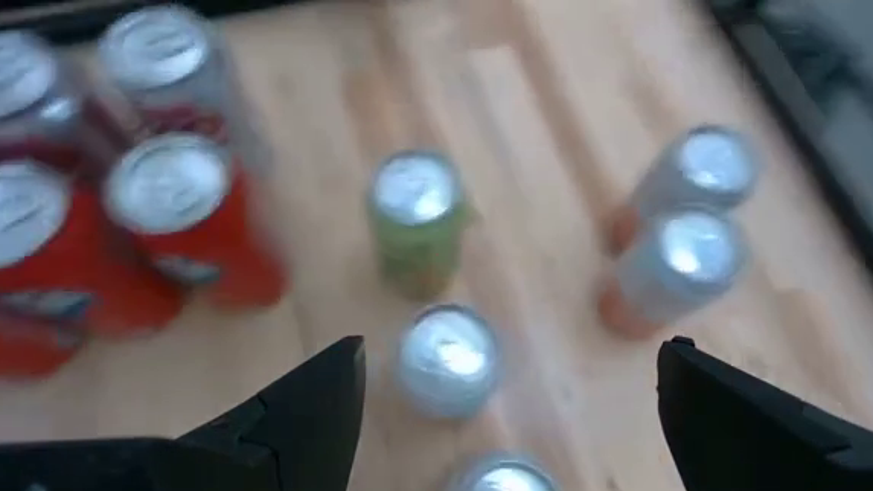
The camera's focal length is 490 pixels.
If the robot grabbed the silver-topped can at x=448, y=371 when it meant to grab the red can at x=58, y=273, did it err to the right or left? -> right
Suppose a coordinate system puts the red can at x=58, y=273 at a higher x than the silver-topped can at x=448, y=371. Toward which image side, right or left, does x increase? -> left
